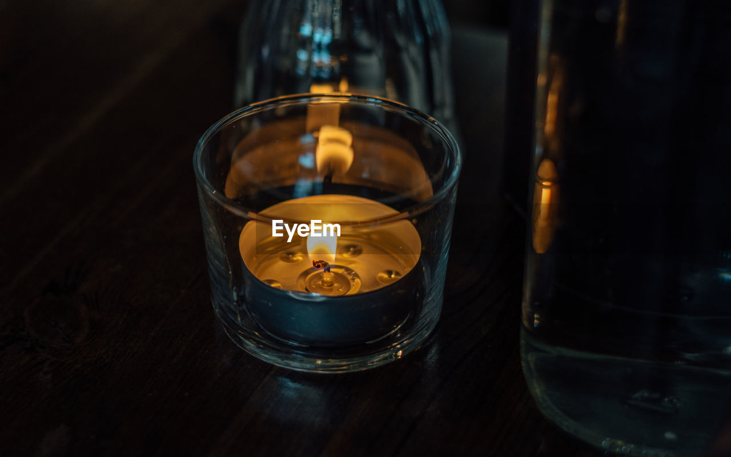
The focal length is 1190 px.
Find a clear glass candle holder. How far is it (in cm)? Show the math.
Position in the image: (328, 228)
Opposite edges: (323, 96), (332, 371)
Span in pixels = √((332 − 323)² + (371 − 96)²) = 275 px
Actual span ≈ 5.7 cm
Depth = focal length × actual span ÷ span in pixels = 1190 × 5.7 ÷ 275 = 24.7 cm
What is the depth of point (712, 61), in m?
0.21
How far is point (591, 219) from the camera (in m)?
0.22
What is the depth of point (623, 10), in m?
0.21
